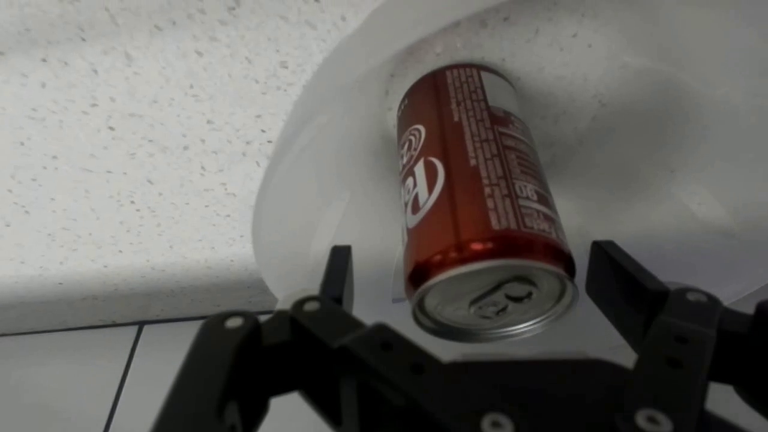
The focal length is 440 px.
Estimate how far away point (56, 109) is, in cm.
20.5
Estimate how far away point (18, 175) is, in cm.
23.7
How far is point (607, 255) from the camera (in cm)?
14.3
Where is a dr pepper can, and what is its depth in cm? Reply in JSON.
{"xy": [474, 167], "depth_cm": 15.1}
